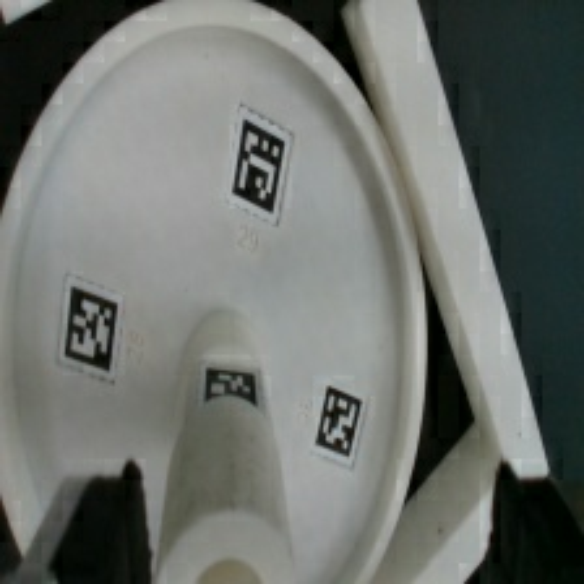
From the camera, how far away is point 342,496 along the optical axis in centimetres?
23.1

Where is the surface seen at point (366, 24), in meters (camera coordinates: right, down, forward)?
(0.029, -0.060, 0.168)

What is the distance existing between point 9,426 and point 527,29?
27.0 centimetres

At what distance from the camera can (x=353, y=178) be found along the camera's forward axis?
0.654 ft

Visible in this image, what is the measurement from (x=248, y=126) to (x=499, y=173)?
13.2cm

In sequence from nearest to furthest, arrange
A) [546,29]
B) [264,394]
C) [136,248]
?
[264,394]
[136,248]
[546,29]

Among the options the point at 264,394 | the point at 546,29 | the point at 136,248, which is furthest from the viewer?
the point at 546,29

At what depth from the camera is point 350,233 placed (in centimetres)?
20.5

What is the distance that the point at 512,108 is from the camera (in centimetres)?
21.3

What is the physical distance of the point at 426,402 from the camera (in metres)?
0.233

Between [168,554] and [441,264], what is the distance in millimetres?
140

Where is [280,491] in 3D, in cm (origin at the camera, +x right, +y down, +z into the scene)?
(-0.5, 3.8, 13.5)

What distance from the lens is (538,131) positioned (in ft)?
0.714

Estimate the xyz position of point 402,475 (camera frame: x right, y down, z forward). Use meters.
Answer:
(0.057, 0.057, 0.221)

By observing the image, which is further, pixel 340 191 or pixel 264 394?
pixel 340 191

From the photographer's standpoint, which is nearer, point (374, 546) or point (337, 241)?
point (337, 241)

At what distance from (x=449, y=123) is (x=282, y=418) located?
0.114 meters

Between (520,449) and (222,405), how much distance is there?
0.531ft

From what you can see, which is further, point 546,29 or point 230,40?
point 546,29

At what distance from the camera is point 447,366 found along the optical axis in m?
0.232

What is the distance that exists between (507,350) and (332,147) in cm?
10.4

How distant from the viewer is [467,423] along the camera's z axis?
240 mm

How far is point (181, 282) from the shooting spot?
0.195 m
